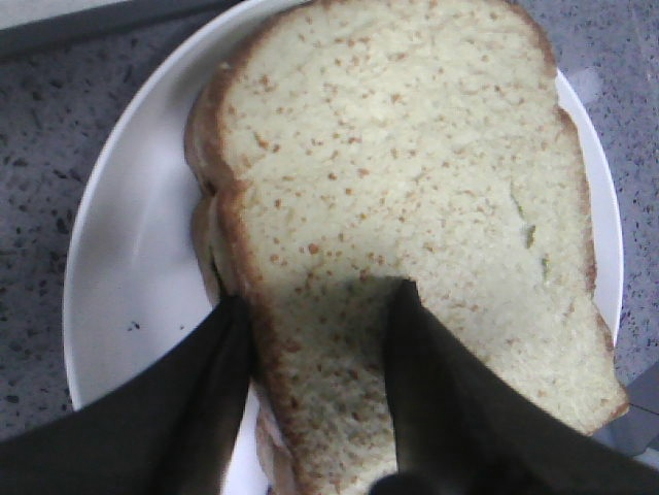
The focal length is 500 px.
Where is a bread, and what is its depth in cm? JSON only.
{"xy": [412, 176], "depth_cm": 12.5}
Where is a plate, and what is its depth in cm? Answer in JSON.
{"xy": [124, 236], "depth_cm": 12.5}
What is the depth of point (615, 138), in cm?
21.4
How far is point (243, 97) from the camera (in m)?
0.11
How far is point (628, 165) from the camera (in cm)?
21.8
